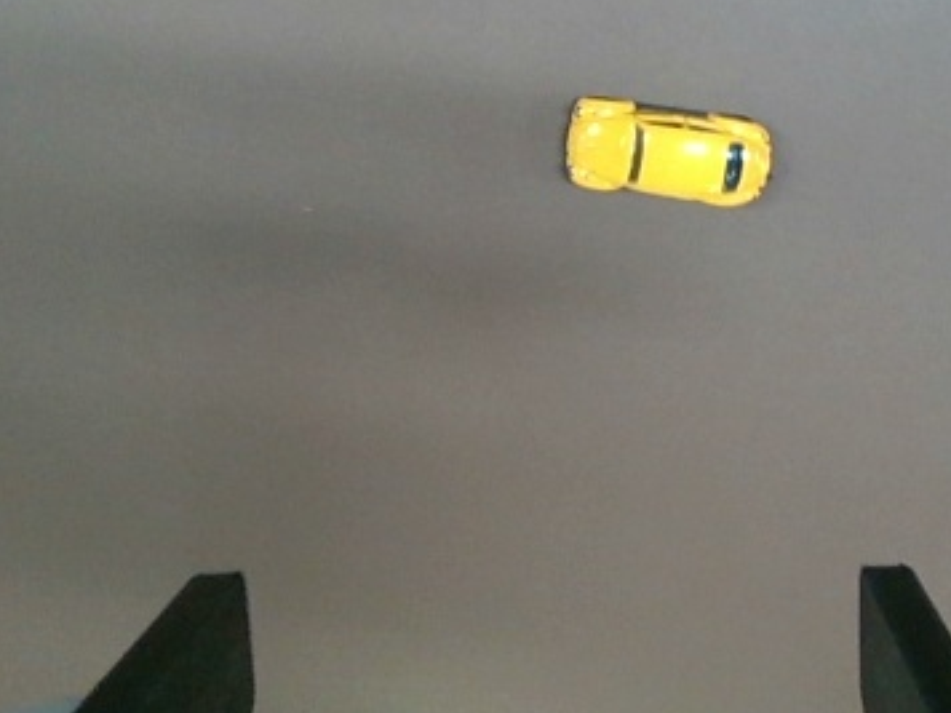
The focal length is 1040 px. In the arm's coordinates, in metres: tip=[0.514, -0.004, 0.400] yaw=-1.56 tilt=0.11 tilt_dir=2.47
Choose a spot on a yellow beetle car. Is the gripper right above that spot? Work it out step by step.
Yellow beetle car: pixel (663, 150)
Spot straight below the gripper: (649, 179)
Gap right in the image ≈ 0.008 m
Gap up in the image ≈ 0.015 m
Image right, in the arm's axes = (cos(yaw), sin(yaw)) = (cos(-1.56), sin(-1.56)) = (0.011, -1.000)
Image up, in the arm's axes = (-sin(yaw), cos(yaw)) = (1.000, 0.011)
Move = gap right × image right + gap up × image up = 0.008 × (0.011, -1.000) + 0.015 × (1.000, 0.011) = (0.015, -0.008) m
New position = tip + move = (0.514, -0.004) + (0.015, -0.008) = (0.529, -0.012) m
Distance to move = √(0.015² + (-0.008)²) = 0.017 m
Lined up (within 0.02 m)? 0.017 < 0.02, so yes
